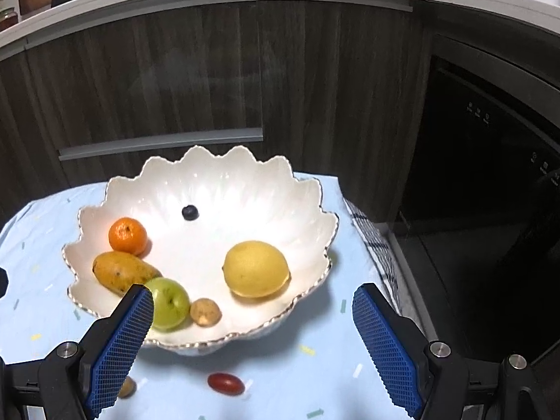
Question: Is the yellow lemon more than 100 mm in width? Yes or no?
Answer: No.

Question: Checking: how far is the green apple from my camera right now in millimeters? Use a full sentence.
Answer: The range from the camera to the green apple is 247 mm.

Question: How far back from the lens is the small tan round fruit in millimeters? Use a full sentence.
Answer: The small tan round fruit lies at roughly 260 mm from the camera.

